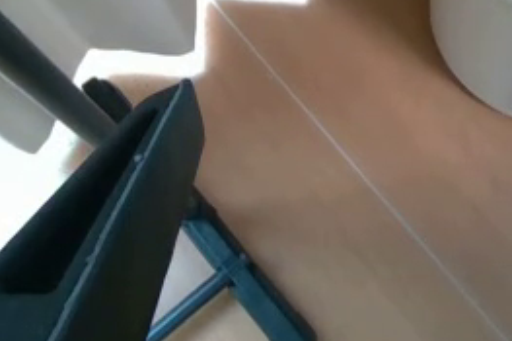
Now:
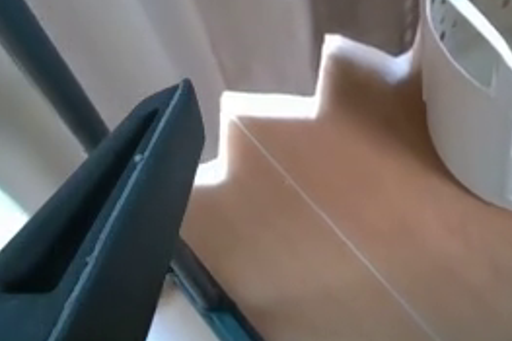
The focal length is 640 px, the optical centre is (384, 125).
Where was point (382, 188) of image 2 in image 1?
[377, 86]
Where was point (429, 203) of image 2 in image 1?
[428, 106]
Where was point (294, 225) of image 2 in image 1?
[280, 124]
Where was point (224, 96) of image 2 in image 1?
out of view
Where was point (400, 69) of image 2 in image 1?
out of view
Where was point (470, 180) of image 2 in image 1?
[475, 84]
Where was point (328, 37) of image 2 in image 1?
out of view
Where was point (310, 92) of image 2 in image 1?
out of view
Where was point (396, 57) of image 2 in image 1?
out of view
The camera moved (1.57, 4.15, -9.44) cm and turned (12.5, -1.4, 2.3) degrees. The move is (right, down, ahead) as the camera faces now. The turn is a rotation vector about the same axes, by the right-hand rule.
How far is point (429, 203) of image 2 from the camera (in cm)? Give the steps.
Match in image 1: (428, 106)
Lens distortion: small
Without the rotation = (428, 106) rotated by (-12.5, 1.4, -2.3) degrees = (447, 245)
Parallax in y = 245 - 203 = 42 px
Pixels from centre = 245 - 125 = 120 px
Depth = (focal length × move down - pixels from centre × move ahead) / parallax = (640 × 4.15 - 120 × (-9.44)) / 42 = (2656 - (-1132.8)) / 42 = 3788.8 / 42 = 90.2 cm
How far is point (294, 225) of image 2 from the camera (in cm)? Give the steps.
Match in image 1: (280, 124)
Lens distortion: small
Without the rotation = (280, 124) rotated by (-12.5, 1.4, -2.3) degrees = (297, 270)
Parallax in y = 270 - 225 = 45 px
Pixels from centre = 270 - 125 = 145 px
Depth = (focal length × move down - pixels from centre × move ahead) / parallax = (640 × 4.15 - 145 × (-9.44)) / 45 = (2656 - (-1368.8)) / 45 = 4024.8 / 45 = 89.4 cm
